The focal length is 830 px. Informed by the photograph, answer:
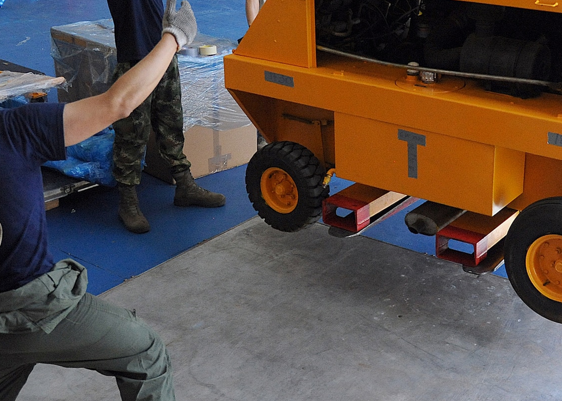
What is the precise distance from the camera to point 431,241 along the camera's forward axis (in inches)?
201

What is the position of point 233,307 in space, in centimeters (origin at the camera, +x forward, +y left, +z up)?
(412, 23, -53)

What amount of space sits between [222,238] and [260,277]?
55cm

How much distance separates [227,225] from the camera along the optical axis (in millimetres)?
5337

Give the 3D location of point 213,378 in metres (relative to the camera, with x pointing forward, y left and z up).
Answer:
(3.56, 0.28, -0.76)

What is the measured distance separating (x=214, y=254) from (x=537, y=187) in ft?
6.13

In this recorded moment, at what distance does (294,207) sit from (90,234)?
62.9 inches

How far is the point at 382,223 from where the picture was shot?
17.7ft

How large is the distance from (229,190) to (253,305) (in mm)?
1872

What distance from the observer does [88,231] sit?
5.28 m

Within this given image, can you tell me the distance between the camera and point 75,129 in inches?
95.3

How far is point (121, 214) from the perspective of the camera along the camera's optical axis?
5.31m

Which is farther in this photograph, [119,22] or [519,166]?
[119,22]

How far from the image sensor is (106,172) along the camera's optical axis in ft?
18.6

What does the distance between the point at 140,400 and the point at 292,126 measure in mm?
2052

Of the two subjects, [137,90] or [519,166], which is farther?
[519,166]

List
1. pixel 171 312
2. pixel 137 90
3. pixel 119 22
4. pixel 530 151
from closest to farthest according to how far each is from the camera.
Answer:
pixel 137 90, pixel 530 151, pixel 171 312, pixel 119 22

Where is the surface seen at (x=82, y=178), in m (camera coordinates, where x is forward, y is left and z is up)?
(5.64, 1.32, 0.15)

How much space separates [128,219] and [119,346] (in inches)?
107

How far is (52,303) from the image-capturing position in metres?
2.46

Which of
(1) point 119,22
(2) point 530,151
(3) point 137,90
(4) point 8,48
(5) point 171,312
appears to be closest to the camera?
(3) point 137,90

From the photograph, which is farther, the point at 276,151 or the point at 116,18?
the point at 116,18

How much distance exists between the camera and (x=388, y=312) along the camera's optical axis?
405 cm
